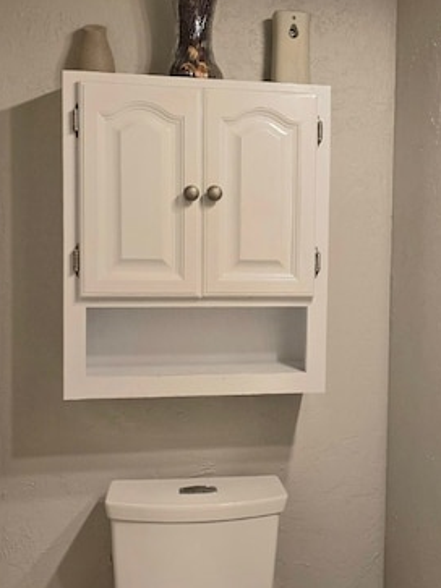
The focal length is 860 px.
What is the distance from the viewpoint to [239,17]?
80.9 inches

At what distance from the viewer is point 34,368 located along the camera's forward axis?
2087 mm

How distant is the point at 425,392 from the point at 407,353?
16 centimetres

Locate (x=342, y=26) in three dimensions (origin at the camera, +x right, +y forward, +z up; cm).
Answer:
(30, 209, 66)

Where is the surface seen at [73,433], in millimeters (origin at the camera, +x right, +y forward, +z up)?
(-342, 2103, -332)

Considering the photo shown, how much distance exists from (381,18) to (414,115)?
31cm

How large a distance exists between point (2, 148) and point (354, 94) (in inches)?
33.2

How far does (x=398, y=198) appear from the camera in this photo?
209 centimetres

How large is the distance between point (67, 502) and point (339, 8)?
1367mm

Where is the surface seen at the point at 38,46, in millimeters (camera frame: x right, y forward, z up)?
(-409, 2032, 566)

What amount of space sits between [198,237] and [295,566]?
0.90m

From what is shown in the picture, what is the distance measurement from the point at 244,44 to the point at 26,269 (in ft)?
2.42

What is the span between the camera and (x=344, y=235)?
2134 mm

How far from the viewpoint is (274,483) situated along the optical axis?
1.99m

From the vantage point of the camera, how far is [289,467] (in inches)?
85.1

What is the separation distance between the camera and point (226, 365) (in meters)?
2.10

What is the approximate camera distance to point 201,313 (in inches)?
82.9

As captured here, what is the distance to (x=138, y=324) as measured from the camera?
209cm
